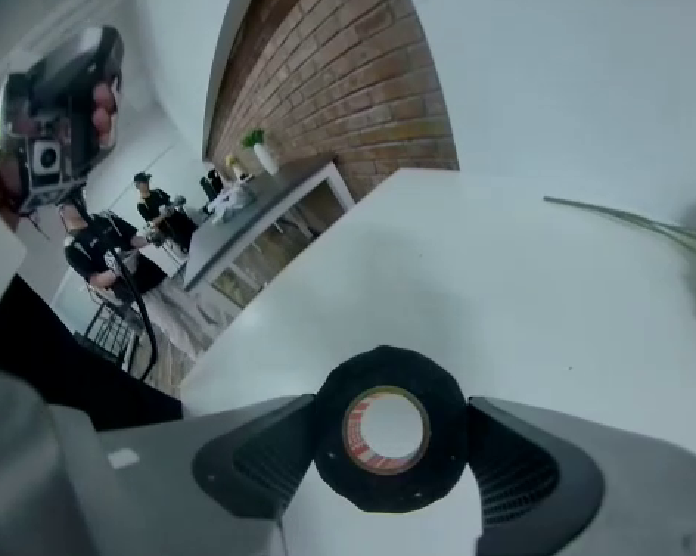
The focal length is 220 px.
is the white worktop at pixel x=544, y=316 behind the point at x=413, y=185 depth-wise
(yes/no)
No
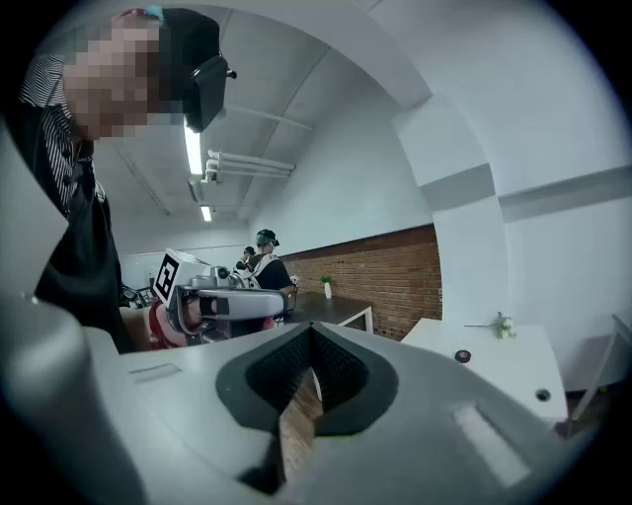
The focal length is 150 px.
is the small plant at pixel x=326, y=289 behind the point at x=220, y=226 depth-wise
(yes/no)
No
